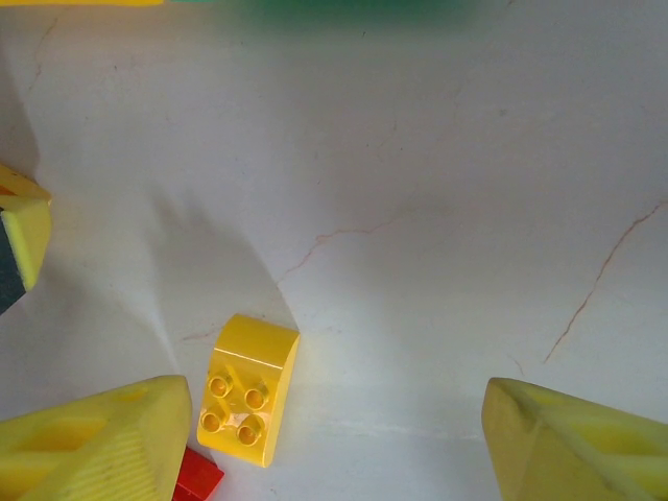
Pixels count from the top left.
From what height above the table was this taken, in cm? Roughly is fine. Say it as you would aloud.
seventeen centimetres
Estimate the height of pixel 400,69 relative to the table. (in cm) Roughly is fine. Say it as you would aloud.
zero centimetres
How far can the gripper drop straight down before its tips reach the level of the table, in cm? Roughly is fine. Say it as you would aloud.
eight centimetres
